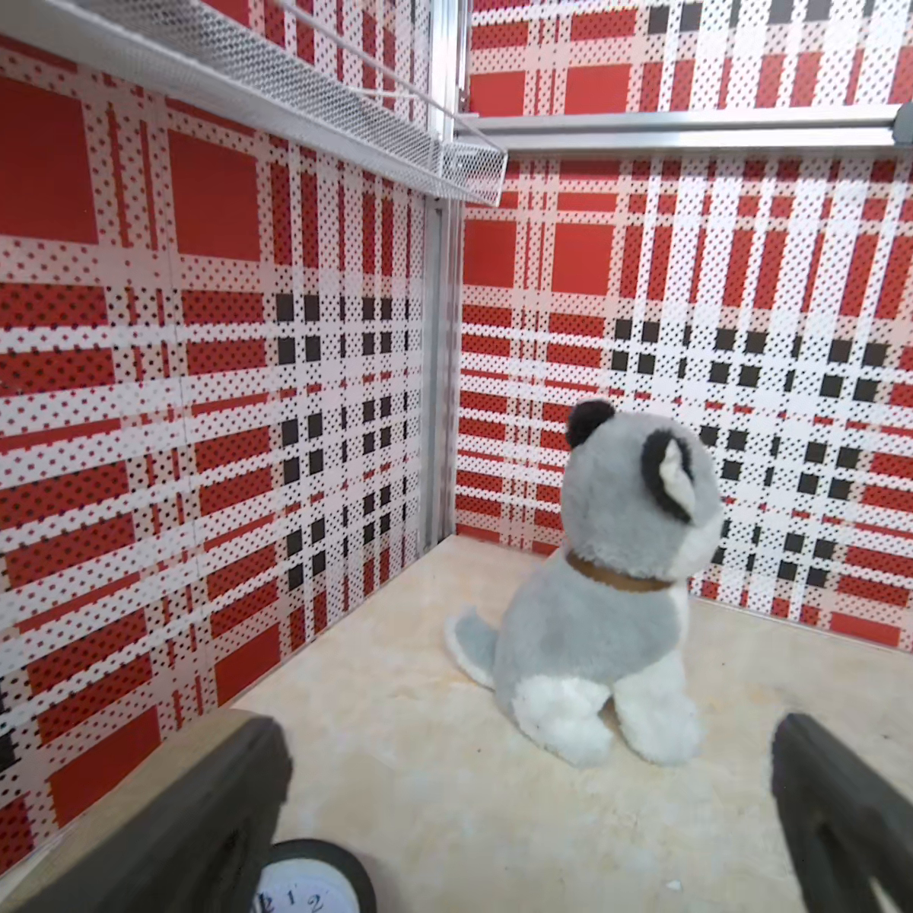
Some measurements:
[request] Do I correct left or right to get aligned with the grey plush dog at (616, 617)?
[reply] From what I can see, right.
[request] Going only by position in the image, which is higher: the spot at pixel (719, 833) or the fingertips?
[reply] In the image, the fingertips appear higher than the spot at pixel (719, 833).
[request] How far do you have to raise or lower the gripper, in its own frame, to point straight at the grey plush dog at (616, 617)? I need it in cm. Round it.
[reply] The gripper's vertical error to the grey plush dog at (616, 617), expressed in its own frame, is 16 cm down.
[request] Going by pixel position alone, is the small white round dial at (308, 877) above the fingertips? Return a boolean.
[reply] False.
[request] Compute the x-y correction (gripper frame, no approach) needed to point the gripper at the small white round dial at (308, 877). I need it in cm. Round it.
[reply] It's 10 cm left and 19 cm down in the gripper's frame.
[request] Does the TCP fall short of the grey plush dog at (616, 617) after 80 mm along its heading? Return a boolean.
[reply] True
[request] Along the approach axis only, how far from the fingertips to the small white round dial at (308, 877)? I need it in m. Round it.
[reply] Looks like 0.07 m.
